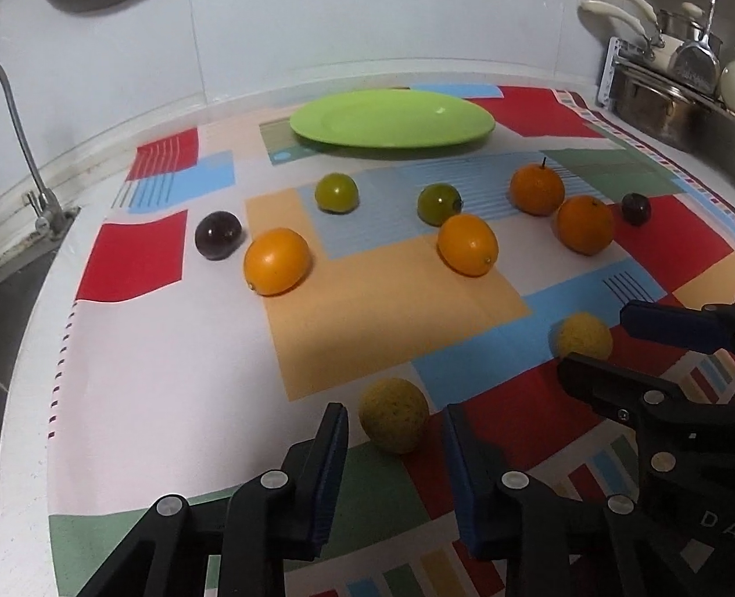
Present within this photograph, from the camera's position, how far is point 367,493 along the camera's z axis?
11.5cm

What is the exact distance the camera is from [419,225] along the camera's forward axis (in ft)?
0.742

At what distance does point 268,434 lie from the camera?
13.2cm

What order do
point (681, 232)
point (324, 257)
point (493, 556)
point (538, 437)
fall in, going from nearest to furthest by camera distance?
1. point (493, 556)
2. point (538, 437)
3. point (324, 257)
4. point (681, 232)

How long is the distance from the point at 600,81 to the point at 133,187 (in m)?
0.831

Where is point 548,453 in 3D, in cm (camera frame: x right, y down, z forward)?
(7.1, 6.1, 11.9)

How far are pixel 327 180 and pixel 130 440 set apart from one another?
0.629 feet

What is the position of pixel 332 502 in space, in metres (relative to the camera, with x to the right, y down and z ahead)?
(-0.010, 0.051, 0.079)

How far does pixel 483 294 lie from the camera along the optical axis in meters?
0.180

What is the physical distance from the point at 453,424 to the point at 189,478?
0.106 meters

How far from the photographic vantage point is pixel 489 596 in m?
0.083

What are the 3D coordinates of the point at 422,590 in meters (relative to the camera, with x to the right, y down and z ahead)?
(0.016, 0.097, 0.088)

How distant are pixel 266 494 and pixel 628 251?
0.264 meters

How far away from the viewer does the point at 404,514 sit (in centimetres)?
10.9

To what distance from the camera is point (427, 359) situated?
0.154m

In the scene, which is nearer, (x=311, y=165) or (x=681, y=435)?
(x=681, y=435)

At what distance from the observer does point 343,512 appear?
0.362 feet

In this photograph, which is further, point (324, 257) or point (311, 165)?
point (311, 165)

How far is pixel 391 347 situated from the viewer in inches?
6.29

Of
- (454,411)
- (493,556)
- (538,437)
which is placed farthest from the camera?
(538,437)

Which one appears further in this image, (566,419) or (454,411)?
(566,419)

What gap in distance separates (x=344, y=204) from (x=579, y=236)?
0.500 feet

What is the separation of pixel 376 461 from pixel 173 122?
454 millimetres
